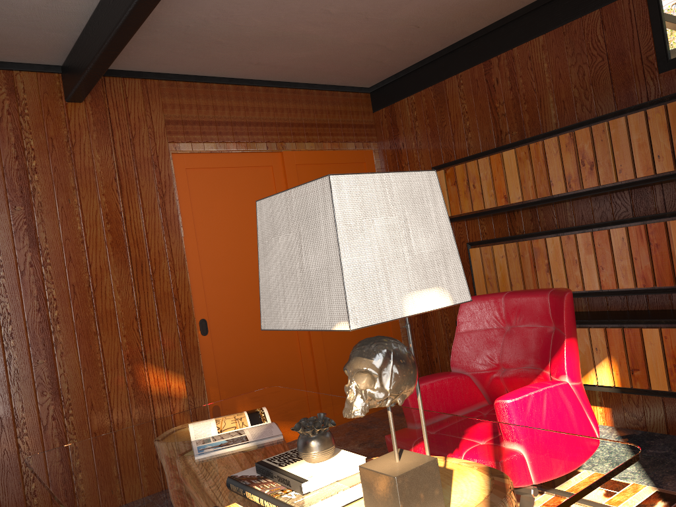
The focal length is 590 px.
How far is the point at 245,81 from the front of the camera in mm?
4109

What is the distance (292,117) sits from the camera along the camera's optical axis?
4340 millimetres

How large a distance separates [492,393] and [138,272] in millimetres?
2177

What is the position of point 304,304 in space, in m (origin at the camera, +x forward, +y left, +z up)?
(1.11, 0.06, -0.10)

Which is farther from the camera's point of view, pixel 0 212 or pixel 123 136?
pixel 123 136

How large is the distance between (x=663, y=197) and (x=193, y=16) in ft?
8.65

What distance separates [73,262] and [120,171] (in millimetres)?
615

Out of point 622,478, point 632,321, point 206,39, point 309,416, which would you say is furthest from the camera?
point 206,39

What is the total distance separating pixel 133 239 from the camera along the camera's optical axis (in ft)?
11.7

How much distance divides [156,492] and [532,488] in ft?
3.41

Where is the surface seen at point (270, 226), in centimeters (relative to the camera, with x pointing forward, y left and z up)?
(120, 14, 5)

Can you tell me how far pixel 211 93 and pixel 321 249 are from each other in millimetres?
3217

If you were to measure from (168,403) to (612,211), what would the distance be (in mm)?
2851

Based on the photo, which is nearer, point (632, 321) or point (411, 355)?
point (411, 355)

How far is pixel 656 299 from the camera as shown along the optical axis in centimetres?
317

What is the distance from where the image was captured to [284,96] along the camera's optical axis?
170 inches

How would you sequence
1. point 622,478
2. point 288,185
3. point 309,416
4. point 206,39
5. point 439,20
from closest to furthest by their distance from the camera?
point 309,416 < point 622,478 < point 206,39 < point 439,20 < point 288,185

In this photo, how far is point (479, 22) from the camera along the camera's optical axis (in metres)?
3.72

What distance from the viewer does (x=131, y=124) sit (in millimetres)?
3622

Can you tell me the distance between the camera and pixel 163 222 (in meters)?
3.68

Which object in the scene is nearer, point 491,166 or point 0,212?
point 0,212

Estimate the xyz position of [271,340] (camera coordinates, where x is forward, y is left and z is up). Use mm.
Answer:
(4109, 466, -609)

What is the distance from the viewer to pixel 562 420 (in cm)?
214
